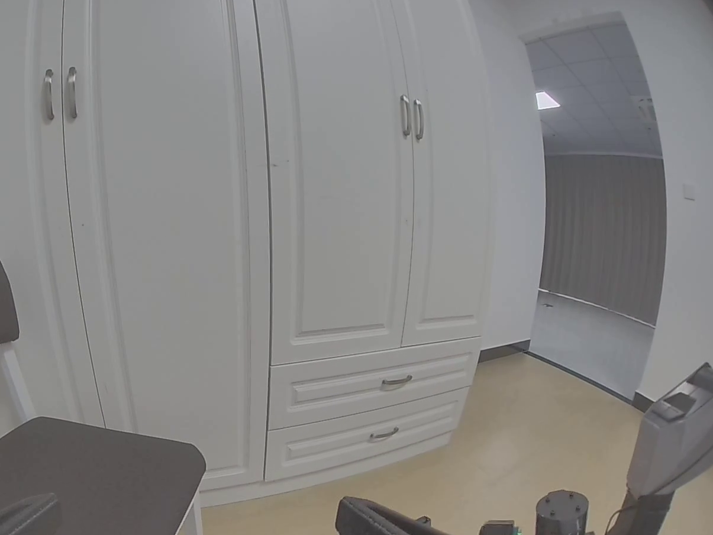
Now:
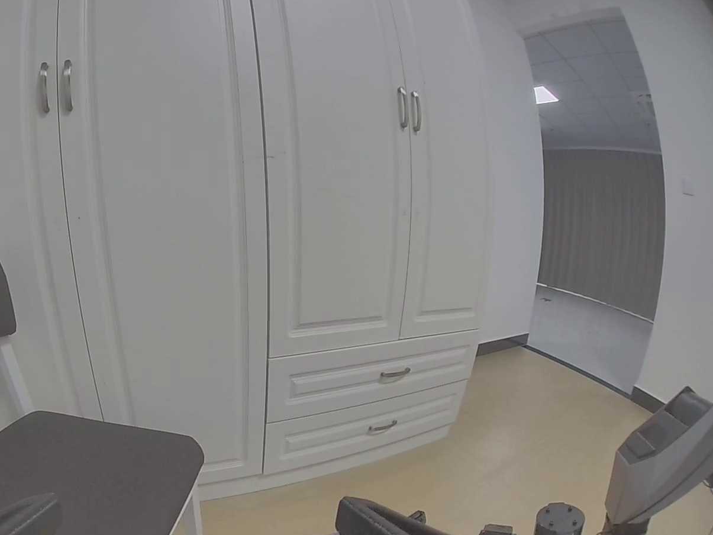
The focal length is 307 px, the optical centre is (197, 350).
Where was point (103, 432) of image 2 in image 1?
[105, 439]
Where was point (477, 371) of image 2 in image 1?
[478, 378]
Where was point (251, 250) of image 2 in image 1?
[254, 258]
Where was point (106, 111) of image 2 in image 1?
[110, 119]
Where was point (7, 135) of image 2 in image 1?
[11, 142]
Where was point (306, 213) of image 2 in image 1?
[308, 222]
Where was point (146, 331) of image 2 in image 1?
[149, 338]
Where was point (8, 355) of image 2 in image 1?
[11, 362]
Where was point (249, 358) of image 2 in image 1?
[251, 366]
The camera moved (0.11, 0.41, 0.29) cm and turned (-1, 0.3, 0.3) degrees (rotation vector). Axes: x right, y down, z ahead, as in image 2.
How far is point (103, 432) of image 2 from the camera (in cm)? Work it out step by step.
In image 1: (105, 439)
Lens distortion: small
Without the rotation = (105, 439) rotated by (1, -0.3, -0.3) degrees = (104, 434)
Disparity in y = 434 - 432 = 2 px, too small to triangulate
Depth ≈ 48.7 cm
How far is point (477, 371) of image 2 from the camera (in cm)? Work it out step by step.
In image 1: (478, 378)
Lens distortion: too large to triangulate
Depth ≈ 142.9 cm
